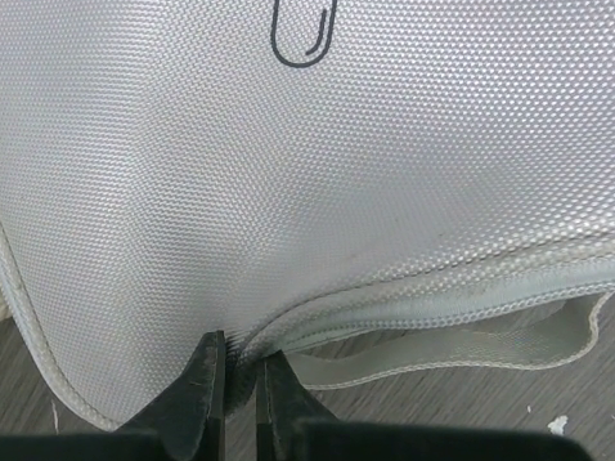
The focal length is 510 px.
Based on this wrist cam shot, is the dark pill logo left of where the TCP is now?
No.

Would the gripper still be short of the dark pill logo after advancing 8 centimetres in the direction it points?
No.

